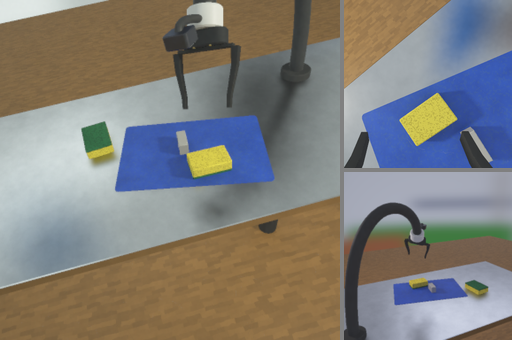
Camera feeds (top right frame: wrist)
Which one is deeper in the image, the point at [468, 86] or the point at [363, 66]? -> The point at [363, 66].
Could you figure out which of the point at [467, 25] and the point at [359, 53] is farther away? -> The point at [359, 53].
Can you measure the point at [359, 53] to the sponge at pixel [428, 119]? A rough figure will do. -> 1.19 m.
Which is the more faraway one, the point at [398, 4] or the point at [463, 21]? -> The point at [398, 4].
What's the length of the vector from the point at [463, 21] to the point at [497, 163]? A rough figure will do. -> 0.29 m.
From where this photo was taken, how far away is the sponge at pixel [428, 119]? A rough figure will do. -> 0.29 m.
